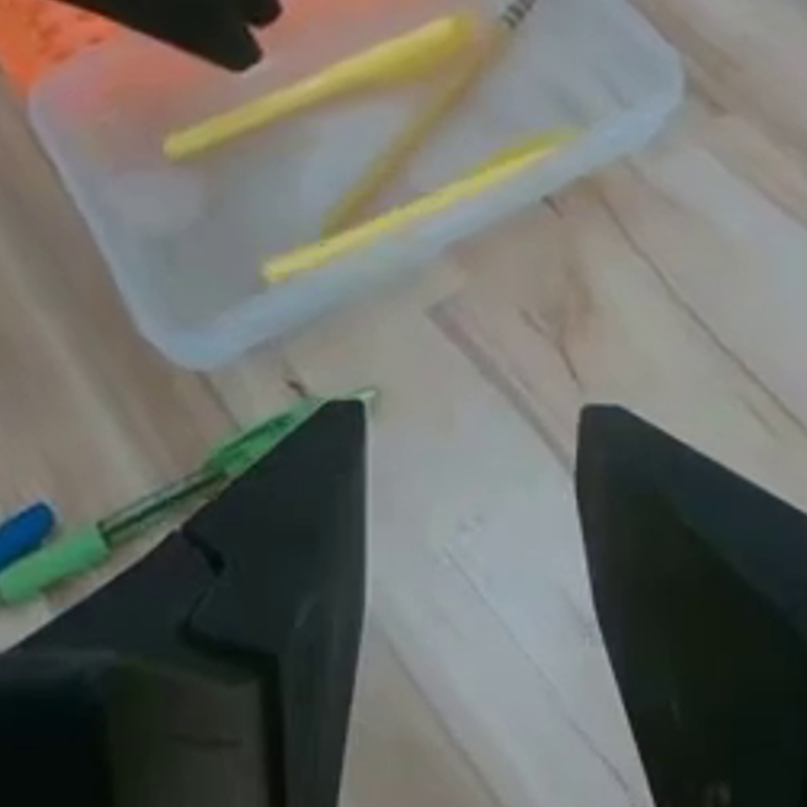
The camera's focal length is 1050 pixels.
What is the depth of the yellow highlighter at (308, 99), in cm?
42.6
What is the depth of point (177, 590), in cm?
6.6
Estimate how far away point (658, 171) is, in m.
0.399
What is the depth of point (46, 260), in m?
0.392
